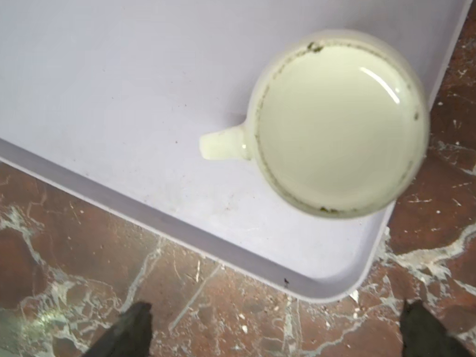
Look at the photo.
Which side, right or left, should the arm veer to deliberately nudge the lavender tray at (80, 2)? left
To slide the lavender tray at (80, 2) away from the centre of the photo, which side of it should I push, right or left? right
With sorted(objs, key=lambda o: -o.x), would the white mug appear after or before a detection at the image's centre column? before
